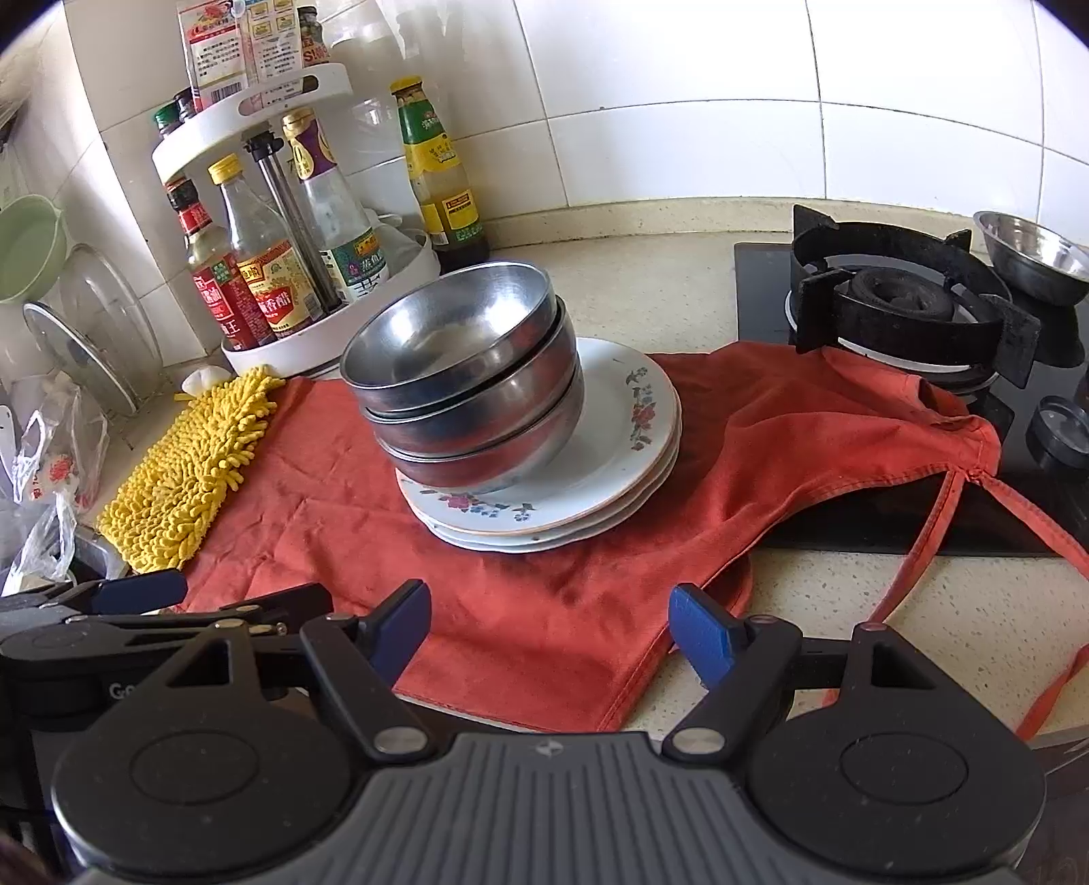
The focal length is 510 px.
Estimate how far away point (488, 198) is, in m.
0.606
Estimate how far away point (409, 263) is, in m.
0.532
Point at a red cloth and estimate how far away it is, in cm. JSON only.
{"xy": [553, 640], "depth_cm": 22.8}
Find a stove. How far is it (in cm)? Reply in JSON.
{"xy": [905, 299], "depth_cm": 32.6}
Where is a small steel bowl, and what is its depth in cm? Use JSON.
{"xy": [504, 407], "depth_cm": 21.8}
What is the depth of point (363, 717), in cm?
6.0
